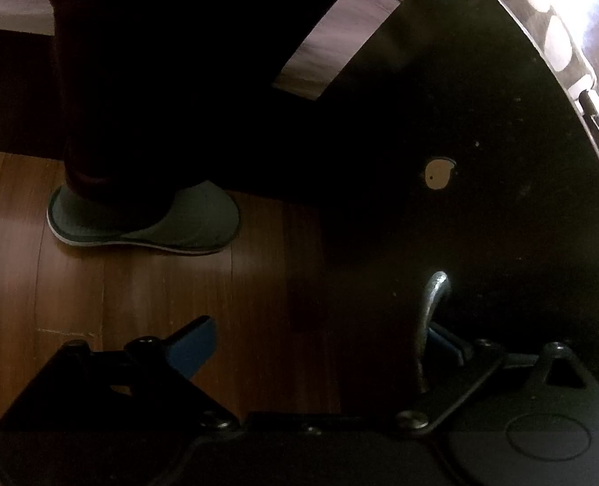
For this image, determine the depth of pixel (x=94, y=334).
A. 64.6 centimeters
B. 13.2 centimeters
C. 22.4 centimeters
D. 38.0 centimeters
D
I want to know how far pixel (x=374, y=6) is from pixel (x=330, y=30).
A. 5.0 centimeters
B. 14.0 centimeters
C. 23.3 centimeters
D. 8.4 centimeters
A
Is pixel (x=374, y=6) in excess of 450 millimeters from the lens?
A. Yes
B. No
B
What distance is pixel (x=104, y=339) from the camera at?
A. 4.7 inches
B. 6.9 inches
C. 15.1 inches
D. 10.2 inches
C
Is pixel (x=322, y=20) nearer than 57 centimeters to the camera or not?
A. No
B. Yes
B
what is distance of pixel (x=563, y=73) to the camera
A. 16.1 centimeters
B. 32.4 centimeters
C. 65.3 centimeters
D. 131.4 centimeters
B
